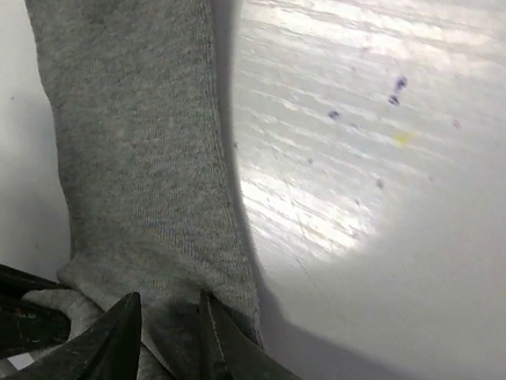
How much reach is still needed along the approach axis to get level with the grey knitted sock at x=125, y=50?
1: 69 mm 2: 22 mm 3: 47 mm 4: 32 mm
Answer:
1
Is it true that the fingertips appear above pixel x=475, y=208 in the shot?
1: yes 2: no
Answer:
2
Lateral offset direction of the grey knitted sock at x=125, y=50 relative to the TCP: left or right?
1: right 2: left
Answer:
2
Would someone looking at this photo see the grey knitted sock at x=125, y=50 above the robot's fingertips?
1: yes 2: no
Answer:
1
